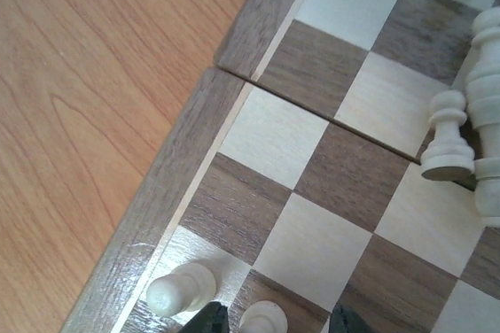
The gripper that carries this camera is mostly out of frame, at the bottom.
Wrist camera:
(1) In its own camera frame, must the tool tip rise or drop to point straight at the small brown-and-cream checked wooden board at pixel (308, 208)?
1) down
2) up
Solution: 2
(2) How far across, left or right, is the small brown-and-cream checked wooden board at pixel (308, 208) from the jaws?
Solution: right 9 mm
(3) How far ahead of the fingertips, in the direction they point, is the small brown-and-cream checked wooden board at pixel (308, 208)?
1) 35 mm
2) 56 mm
3) 22 mm
Solution: 1
